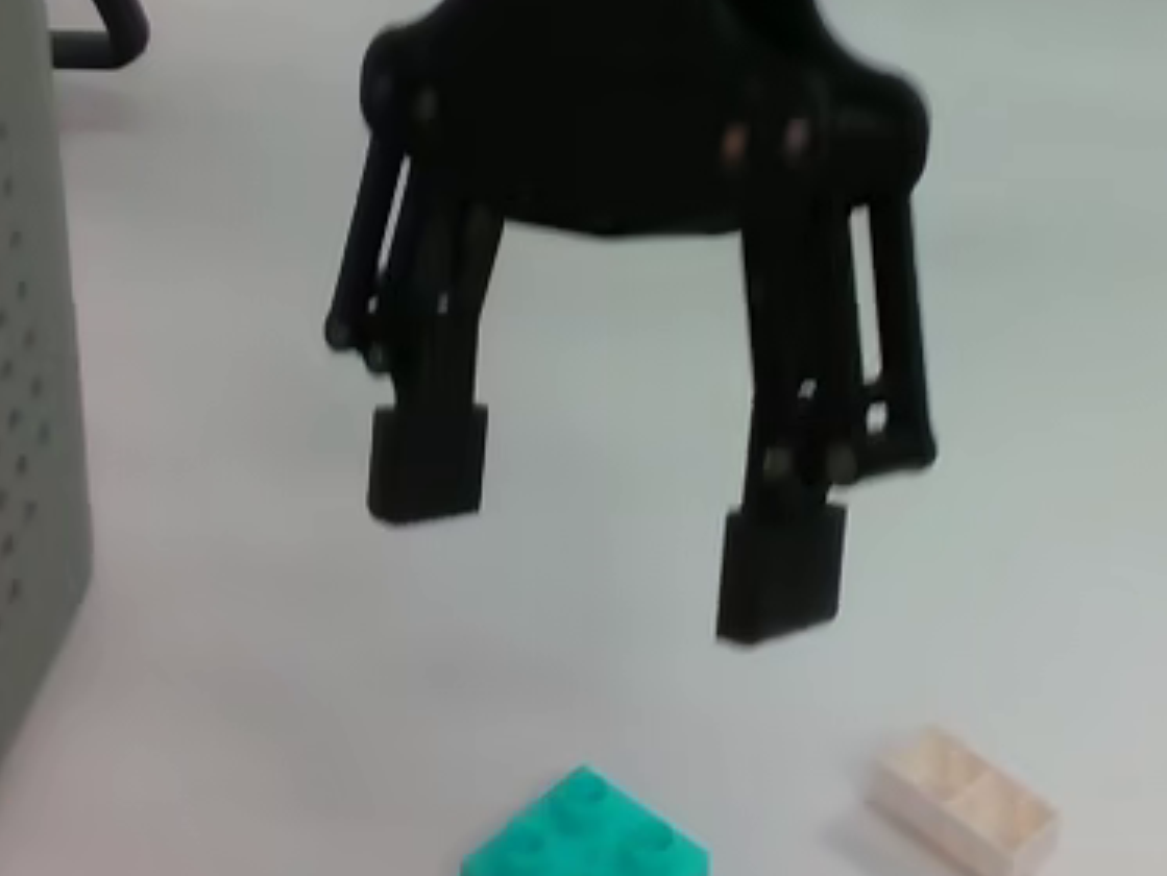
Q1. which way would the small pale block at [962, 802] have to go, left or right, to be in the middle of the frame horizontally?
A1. left

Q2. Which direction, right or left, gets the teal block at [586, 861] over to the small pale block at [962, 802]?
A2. right

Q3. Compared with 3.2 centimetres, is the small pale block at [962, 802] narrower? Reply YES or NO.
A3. YES

